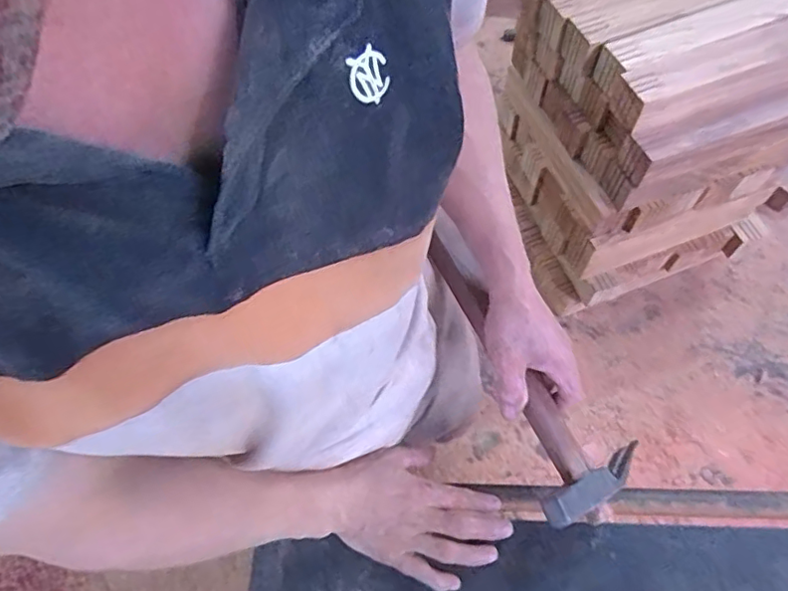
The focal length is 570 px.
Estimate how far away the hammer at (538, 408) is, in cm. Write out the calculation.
Opposite edges: (428, 255), (629, 466)
True span across the view ≈ 28.5 cm
Apparent span = √((629 − 428)² + (466 − 255)²) = 291 px
Distance = focal length × true span ÷ apparent span = 570 × 28.5 ÷ 291 = 55.8 cm
